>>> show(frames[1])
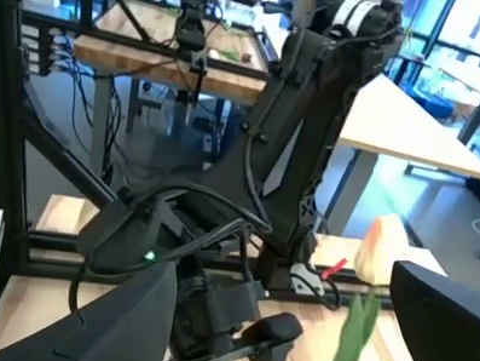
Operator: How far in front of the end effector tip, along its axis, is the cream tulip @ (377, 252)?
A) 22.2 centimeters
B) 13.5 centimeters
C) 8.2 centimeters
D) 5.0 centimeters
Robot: B
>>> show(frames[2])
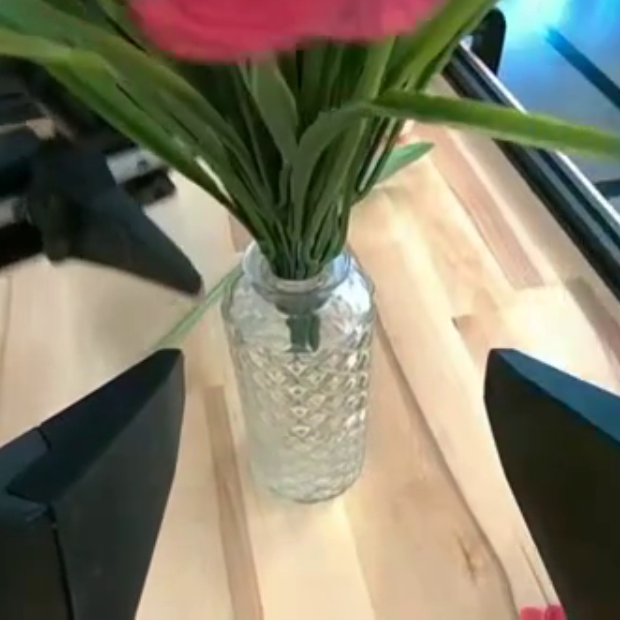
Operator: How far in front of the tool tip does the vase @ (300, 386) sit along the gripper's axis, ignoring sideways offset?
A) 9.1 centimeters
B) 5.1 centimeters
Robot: A
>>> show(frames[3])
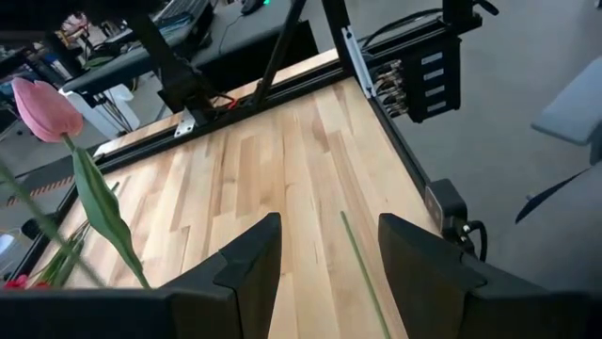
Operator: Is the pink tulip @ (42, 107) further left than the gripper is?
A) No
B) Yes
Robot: B
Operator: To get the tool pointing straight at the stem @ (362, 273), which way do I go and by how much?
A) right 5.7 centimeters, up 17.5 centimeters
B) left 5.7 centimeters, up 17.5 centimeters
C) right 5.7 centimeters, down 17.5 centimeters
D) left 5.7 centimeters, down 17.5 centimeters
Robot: C
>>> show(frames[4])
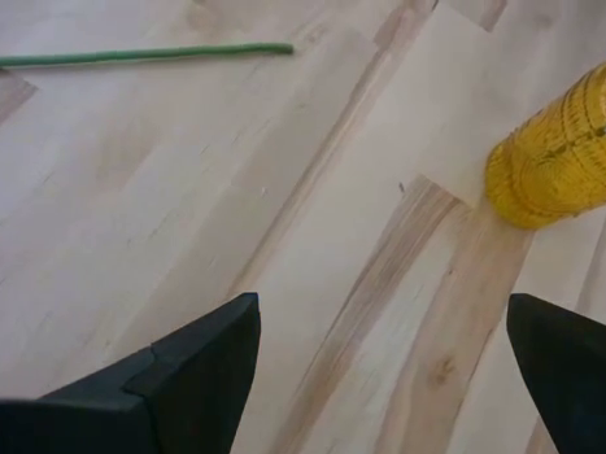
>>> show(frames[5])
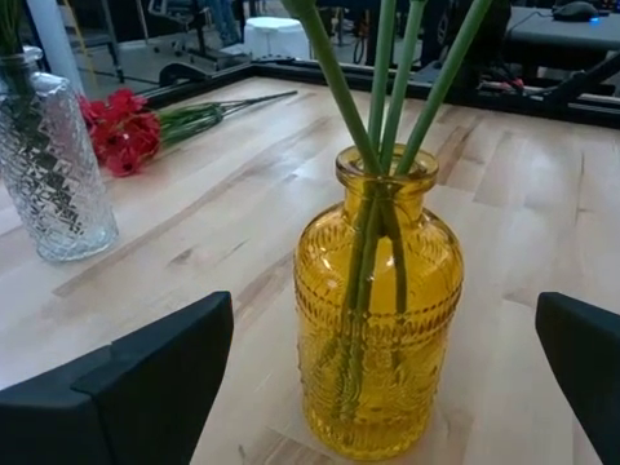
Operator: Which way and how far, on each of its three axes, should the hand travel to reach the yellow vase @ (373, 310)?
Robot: left 0.2 centimeters, down 1.4 centimeters, forward 2.3 centimeters
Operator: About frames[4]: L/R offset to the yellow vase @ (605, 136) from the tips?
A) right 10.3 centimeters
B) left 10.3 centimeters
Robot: A
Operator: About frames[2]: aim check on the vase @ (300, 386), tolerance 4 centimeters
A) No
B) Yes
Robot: A
